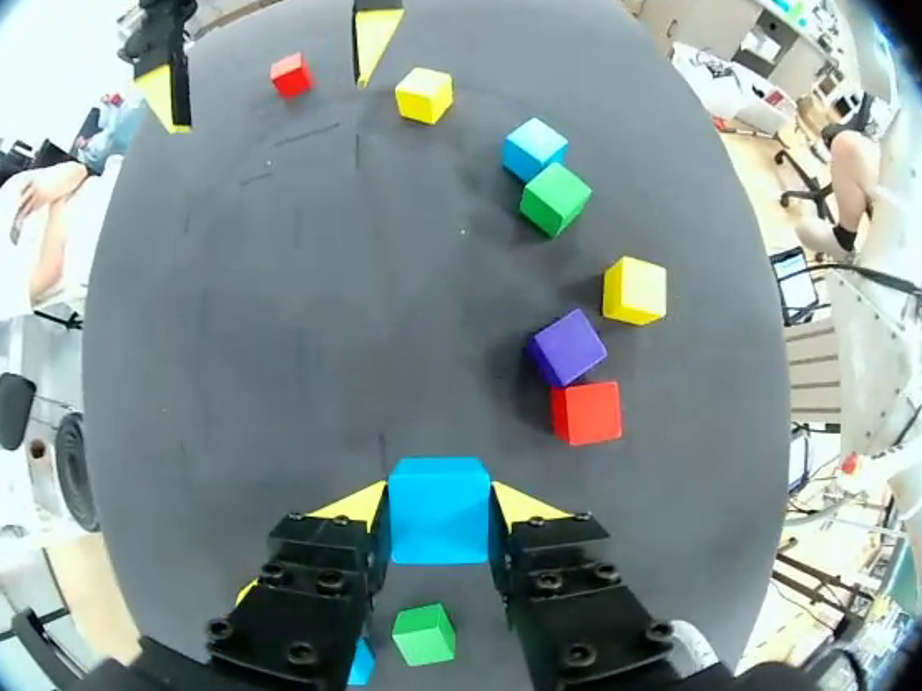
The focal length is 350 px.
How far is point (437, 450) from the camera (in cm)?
19.8
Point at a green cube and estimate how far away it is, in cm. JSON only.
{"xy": [424, 635], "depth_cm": 15.7}
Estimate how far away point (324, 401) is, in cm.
20.6
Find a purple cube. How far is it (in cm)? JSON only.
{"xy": [567, 347], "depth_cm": 16.9}
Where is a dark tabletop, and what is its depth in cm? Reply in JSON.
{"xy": [308, 331], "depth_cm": 21.1}
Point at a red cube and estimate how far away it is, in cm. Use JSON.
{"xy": [585, 412], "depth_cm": 16.5}
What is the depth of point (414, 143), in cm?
22.3
